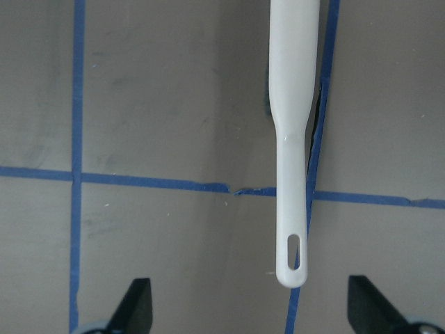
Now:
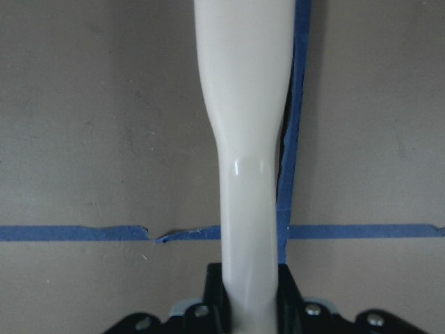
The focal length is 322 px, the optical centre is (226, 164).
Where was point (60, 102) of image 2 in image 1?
[191, 109]
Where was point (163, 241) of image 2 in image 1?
[238, 194]
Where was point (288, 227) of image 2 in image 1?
[314, 192]
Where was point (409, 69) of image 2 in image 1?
[389, 100]
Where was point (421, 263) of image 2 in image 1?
[400, 223]
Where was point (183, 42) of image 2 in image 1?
[260, 80]
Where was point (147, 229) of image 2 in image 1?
[229, 186]
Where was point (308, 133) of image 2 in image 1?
[328, 134]
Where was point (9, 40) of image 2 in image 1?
[170, 75]
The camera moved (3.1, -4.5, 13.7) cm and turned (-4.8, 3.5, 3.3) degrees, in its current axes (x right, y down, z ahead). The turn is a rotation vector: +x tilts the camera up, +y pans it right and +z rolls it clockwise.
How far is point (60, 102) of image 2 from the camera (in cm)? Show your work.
Match in image 1: (191, 109)
Lens distortion: small
Corrected for the turn = (191, 109) rotated by (4.8, -3.5, -3.3) degrees = (166, 83)
Parallax in x = 166 - 60 = 106 px
Pixels from centre = 166 - 226 = -60 px
Depth = (focal length * move right - pixels from centre * move ahead) / parallax = (322 * 3.1 - (-60) * 13.7) / 106 = (998.2 - (-822)) / 106 = 1820.2 / 106 = 17.2 cm
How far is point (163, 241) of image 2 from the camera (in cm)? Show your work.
Match in image 1: (238, 194)
Lens distortion: small
Corrected for the turn = (238, 194) rotated by (4.8, -3.5, -3.3) degrees = (219, 167)
Parallax in y = 167 - 241 = -74 px
Pixels from centre = 167 - 164 = 3 px
Depth = (focal length * move down - pixels from centre * move ahead) / parallax = (322 * (-4.5) - 3 * 13.7) / (-74) = (-1449 - 41.1) / (-74) = -1490.1 / (-74) = 20.1 cm
